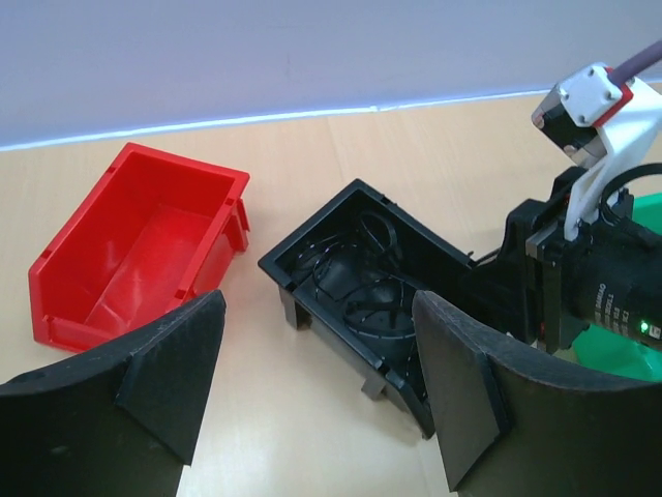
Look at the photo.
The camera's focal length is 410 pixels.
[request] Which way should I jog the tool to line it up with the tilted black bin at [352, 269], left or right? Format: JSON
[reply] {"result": "right"}
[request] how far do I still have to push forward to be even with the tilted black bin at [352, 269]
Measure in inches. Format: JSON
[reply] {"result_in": 5.6}
